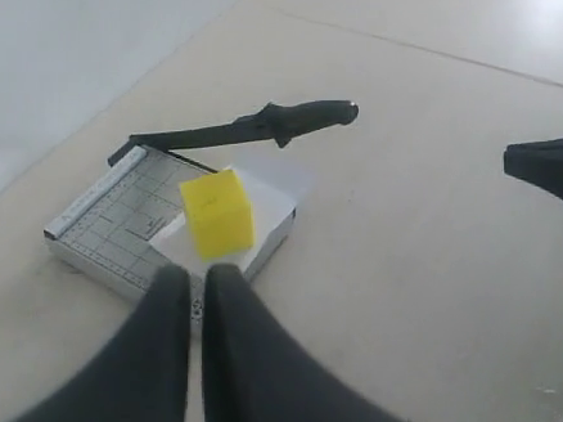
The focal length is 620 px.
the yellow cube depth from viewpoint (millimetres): 626
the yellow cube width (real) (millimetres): 65
